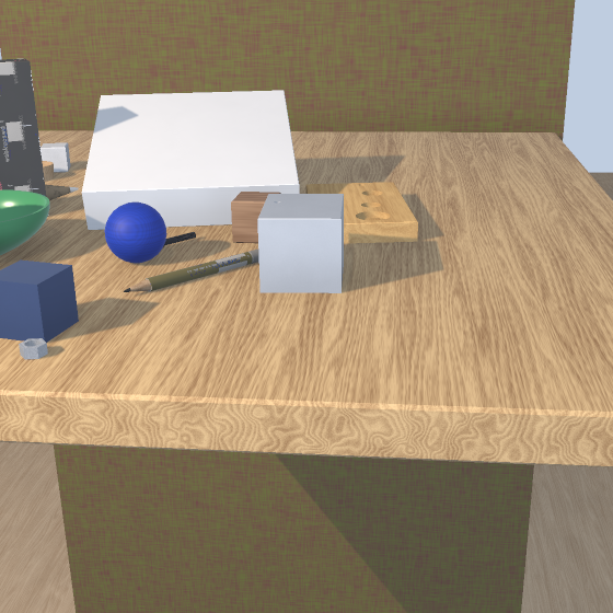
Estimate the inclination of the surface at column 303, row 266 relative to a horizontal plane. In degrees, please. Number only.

90

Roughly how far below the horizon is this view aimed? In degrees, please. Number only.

21

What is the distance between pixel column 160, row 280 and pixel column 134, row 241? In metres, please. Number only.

0.048

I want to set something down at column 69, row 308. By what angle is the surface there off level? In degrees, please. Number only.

90

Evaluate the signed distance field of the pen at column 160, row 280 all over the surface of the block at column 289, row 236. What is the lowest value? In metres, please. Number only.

0.004

